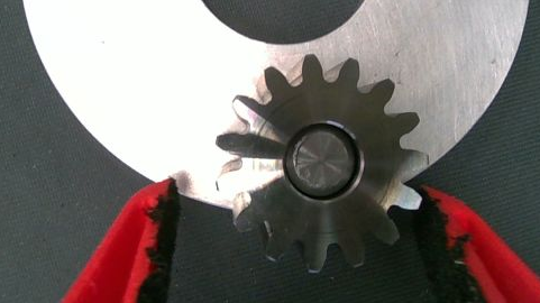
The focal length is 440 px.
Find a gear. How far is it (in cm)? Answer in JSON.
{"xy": [317, 177], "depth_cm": 8.8}
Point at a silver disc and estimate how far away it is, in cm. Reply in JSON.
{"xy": [147, 66], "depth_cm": 11.4}
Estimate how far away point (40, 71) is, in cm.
11.5
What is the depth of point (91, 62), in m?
0.112
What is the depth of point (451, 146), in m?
0.114
